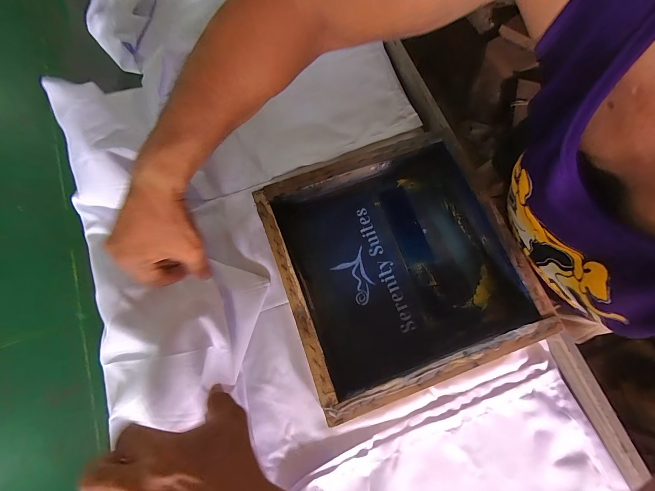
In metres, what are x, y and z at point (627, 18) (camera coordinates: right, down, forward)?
(0.163, -0.124, 0.158)

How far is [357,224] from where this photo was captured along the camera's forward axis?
1.538 feet

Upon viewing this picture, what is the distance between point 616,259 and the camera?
225 mm

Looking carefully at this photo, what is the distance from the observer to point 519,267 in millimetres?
402

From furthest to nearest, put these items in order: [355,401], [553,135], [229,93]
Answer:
1. [355,401]
2. [229,93]
3. [553,135]

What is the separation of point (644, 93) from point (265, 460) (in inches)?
19.90

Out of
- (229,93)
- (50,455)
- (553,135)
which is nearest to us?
(553,135)

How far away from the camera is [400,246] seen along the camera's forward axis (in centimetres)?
45.8

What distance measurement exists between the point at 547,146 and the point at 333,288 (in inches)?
11.90

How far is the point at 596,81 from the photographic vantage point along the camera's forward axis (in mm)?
184

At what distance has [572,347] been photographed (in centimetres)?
38.7

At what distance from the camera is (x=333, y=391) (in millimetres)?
362

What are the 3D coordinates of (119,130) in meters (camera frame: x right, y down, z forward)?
(-0.269, -0.149, 0.374)

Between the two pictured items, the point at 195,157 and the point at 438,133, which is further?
the point at 438,133

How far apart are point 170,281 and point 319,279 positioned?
0.657ft

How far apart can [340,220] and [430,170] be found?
0.558 feet

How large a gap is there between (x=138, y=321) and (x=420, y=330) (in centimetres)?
37.1

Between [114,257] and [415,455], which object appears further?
[415,455]

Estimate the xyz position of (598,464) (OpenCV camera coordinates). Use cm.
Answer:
(34.9, 28.3, 37.4)

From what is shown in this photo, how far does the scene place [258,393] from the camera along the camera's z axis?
1.312 feet

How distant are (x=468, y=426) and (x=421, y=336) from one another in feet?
0.41

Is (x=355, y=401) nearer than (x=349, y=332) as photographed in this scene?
Yes

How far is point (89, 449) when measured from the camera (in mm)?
404
